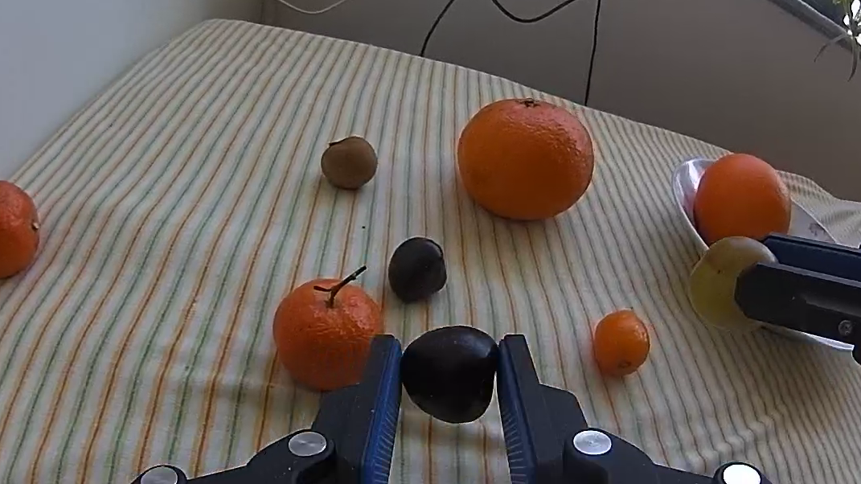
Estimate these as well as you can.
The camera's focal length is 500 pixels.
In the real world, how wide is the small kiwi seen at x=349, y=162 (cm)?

approximately 2.8 centimetres

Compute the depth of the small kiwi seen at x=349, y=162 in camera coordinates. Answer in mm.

approximately 233 millimetres

